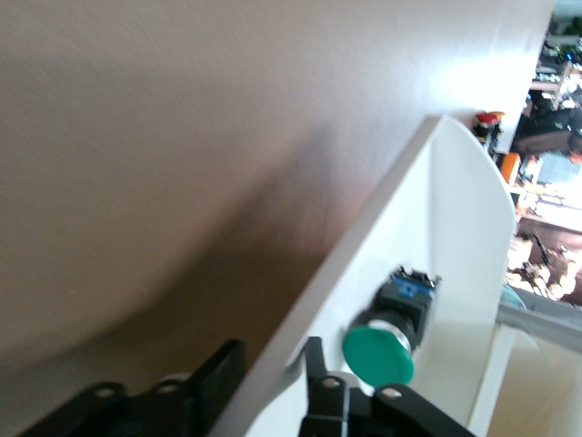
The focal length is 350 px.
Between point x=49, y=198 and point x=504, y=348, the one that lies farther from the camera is point x=504, y=348.
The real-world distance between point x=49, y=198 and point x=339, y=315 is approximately 5.0 inches.
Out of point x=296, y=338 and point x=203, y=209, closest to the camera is point x=296, y=338.
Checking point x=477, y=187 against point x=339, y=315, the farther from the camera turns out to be point x=477, y=187.
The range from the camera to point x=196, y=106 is 6.3 inches.
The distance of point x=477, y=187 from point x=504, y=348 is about 6.9 inches.
